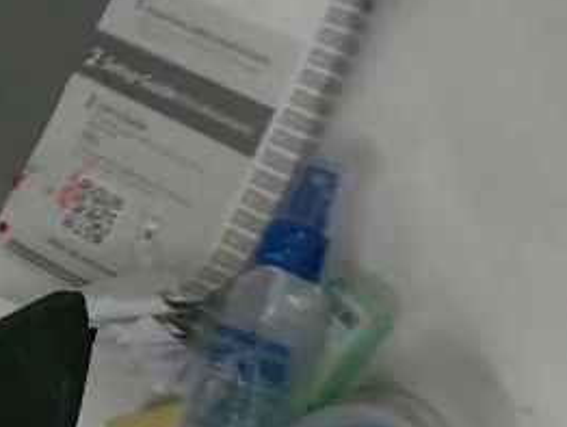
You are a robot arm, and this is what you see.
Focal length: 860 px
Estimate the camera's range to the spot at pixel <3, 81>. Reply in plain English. Its depth is about 342 mm.
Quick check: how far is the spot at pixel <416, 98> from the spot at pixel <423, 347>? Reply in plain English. approx 89 mm
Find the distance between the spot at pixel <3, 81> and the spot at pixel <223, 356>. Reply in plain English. Around 146 mm.
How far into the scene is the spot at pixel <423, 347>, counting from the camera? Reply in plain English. Looks like 300 mm.
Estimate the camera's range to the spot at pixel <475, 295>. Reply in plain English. Estimated at 296 mm.
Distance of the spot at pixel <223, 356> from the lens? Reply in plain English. It's about 280 mm away.
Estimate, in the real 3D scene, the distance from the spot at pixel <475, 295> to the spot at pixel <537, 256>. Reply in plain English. Somewhere around 26 mm.
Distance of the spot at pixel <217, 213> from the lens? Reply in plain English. Depth: 303 mm.
